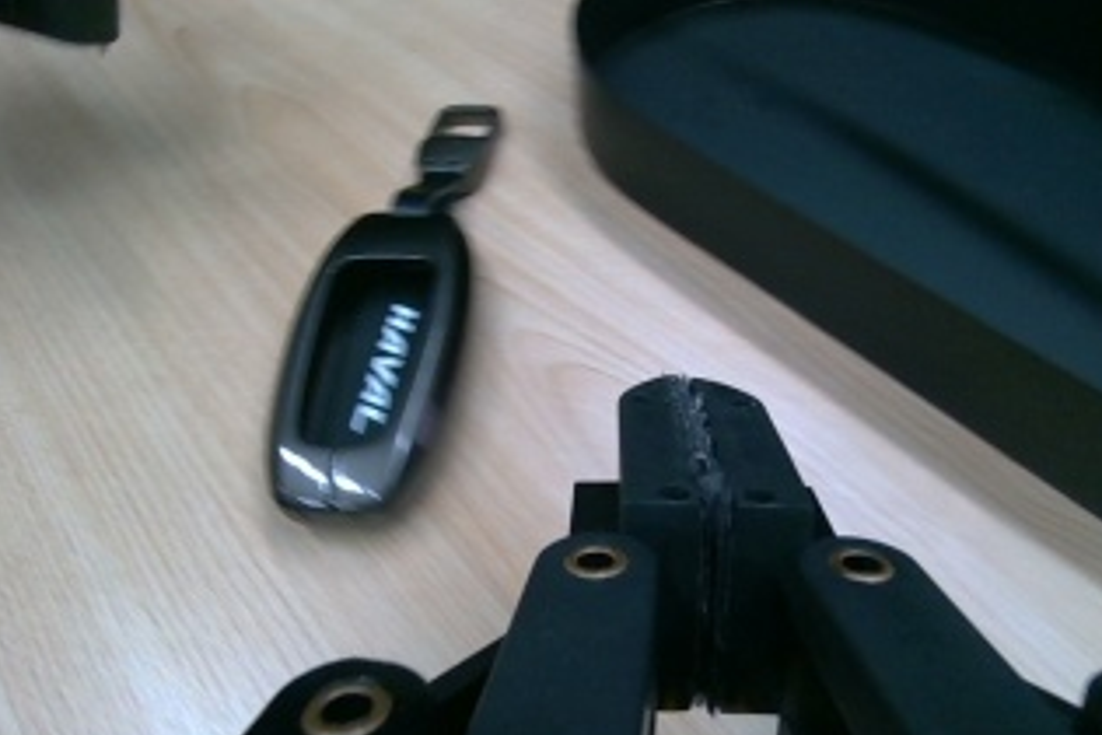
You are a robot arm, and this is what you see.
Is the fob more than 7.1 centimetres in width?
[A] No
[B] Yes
[A] No
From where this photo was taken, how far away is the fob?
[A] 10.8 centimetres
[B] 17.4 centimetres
[B] 17.4 centimetres
